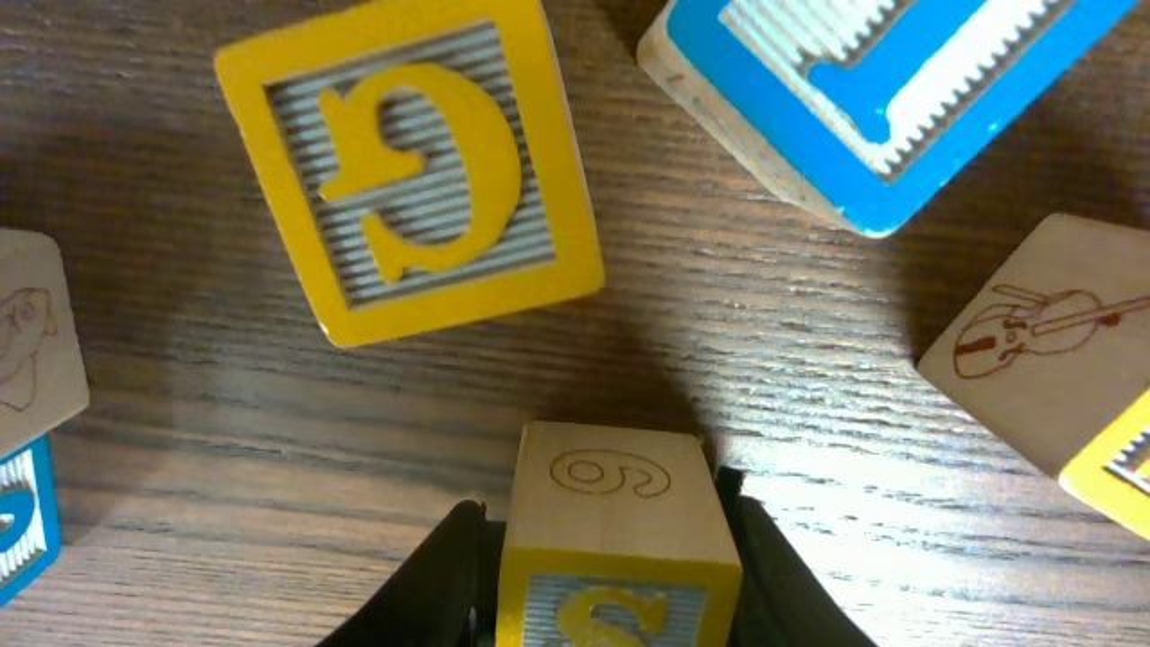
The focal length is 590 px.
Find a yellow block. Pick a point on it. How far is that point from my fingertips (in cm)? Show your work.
Where the fingertips would meet: pixel (568, 535), depth ≈ 9.5 cm
Yellow block: pixel (398, 101), depth ≈ 5.9 cm
Forward = object depth - fingertip depth = 5.9 - 9.5 = -3.6 cm
Right of the fingertips ≈ -1.7 cm
Down from the fingertips ≈ -5.7 cm
Total distance = √(forward² + right² + down²) = √((-3.6)² + (-1.7)² + (-5.7)²) = 7.0 cm
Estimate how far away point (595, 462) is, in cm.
8.9
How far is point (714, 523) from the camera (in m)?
0.077
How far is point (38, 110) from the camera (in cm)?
8.6
